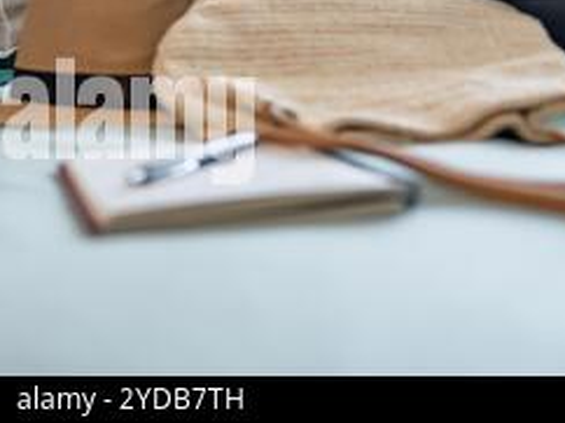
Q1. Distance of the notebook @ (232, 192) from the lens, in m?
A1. 0.811 meters.

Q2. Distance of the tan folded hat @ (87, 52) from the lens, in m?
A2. 1.175 meters.

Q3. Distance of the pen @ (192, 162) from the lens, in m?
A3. 0.865 meters.

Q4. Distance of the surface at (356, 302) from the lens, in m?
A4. 0.738 meters.

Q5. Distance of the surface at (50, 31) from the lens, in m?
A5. 1.210 meters.

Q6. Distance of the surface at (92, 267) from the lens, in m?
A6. 0.772 meters.

